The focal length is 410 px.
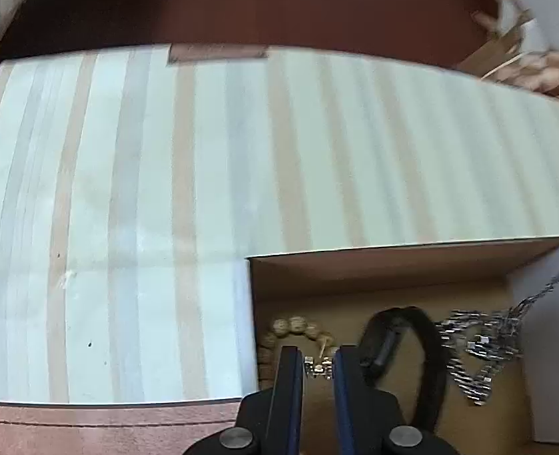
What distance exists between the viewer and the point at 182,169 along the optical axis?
0.806ft

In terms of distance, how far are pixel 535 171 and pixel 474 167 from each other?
0.061m

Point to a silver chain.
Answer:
[477, 351]

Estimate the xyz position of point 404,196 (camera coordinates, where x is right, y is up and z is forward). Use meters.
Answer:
(0.080, 0.020, 0.253)

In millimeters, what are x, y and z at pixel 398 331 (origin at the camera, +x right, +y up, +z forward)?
(57, -50, 186)

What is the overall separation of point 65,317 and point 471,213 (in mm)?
262

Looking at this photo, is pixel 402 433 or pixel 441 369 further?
pixel 441 369

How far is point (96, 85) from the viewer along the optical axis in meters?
0.266

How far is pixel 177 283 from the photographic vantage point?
0.717 ft

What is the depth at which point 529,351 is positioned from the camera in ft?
0.690

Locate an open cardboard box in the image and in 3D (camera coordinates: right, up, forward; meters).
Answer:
[377,258], at (0.041, -0.013, 0.170)

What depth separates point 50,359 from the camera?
19.4cm

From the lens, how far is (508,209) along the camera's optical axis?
25.9cm

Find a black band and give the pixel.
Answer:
(417, 351)

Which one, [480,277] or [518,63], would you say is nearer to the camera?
[480,277]

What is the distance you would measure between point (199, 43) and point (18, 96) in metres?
0.704

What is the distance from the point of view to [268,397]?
9.3 centimetres

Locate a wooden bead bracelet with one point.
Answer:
(290, 328)

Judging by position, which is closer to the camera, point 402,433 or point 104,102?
point 402,433

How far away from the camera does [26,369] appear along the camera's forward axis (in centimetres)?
19.0

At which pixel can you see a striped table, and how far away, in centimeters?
[144, 198], 23.6 centimeters

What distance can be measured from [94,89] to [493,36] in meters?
0.809
